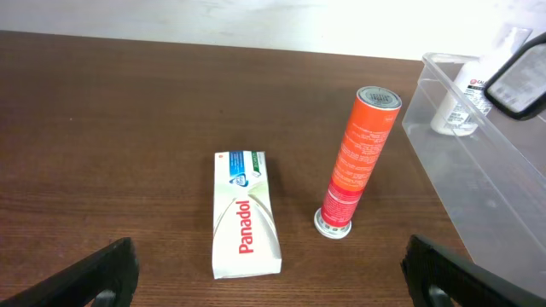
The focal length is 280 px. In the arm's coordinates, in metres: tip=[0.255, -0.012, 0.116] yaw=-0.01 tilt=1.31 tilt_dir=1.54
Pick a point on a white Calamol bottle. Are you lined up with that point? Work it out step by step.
White Calamol bottle: at (452, 123)
Spot straight below the gripper: below the image
Gap right in the image ≈ 0.190 m
Gap up in the image ≈ 0.187 m
Image right, in the arm's axes = (cos(yaw), sin(yaw)) = (cos(-0.01), sin(-0.01)) = (1.000, -0.010)
Image up, in the arm's axes = (-sin(yaw), cos(yaw)) = (0.010, 1.000)
Move = gap right × image right + gap up × image up = 0.190 × (1.000, -0.010) + 0.187 × (0.010, 1.000) = (0.192, 0.185) m
Target = tip + move = (0.255, -0.012) + (0.192, 0.185) = (0.447, 0.173) m
Length of the move = √(0.192² + 0.185²) = 0.267 m
Lined up (within 0.02 m)? 0.267 ≥ 0.02, so no
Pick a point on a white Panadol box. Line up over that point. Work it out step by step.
White Panadol box: at (245, 239)
Spot straight below the gripper: below the image
Gap right in the image ≈ -0.013 m
Gap up in the image ≈ 0.067 m
Image right, in the arm's axes = (cos(yaw), sin(yaw)) = (cos(-0.01), sin(-0.01)) = (1.000, -0.010)
Image up, in the arm's axes = (-sin(yaw), cos(yaw)) = (0.010, 1.000)
Move = gap right × image right + gap up × image up = -0.013 × (1.000, -0.010) + 0.067 × (0.010, 1.000) = (-0.012, 0.067) m
Target = tip + move = (0.255, -0.012) + (-0.012, 0.067) = (0.243, 0.055) m
Length of the move = √((-0.012)² + 0.067²) = 0.068 m
Already lined up (within 0.02 m)? 0.068 ≥ 0.02, so no
